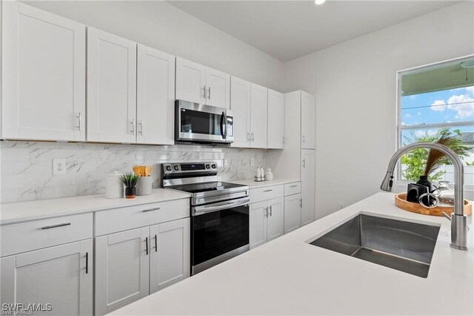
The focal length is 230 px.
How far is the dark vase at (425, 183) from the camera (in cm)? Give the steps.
Edges: (417, 180), (432, 190)
True span ≈ 12.9 cm
Span in the image = √((432 − 417)² + (190 − 180)²) = 18 px
Depth = focal length × true span / span in the image = 230 × 12.9 / 18 = 164.8 cm
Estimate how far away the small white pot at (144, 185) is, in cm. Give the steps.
Edges: (144, 176), (144, 195)
True span ≈ 17.2 cm
Span in the image = 195 − 176 = 19 px
Depth = focal length × true span / span in the image = 230 × 17.2 / 19 = 208.2 cm
